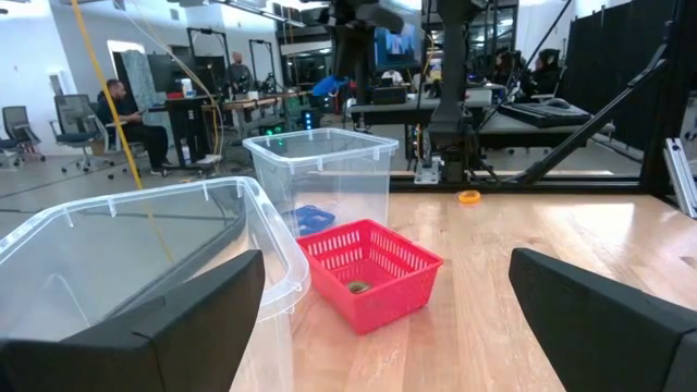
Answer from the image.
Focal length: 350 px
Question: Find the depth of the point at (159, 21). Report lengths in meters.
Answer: 4.039 meters

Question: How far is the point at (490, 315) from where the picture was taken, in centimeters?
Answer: 35.7 centimeters

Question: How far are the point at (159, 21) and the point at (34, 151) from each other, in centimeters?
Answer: 205.3 centimeters

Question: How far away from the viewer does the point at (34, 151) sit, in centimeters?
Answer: 395.2 centimeters

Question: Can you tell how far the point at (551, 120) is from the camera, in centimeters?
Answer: 94.8 centimeters

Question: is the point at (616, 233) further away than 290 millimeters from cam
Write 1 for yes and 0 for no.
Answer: 1

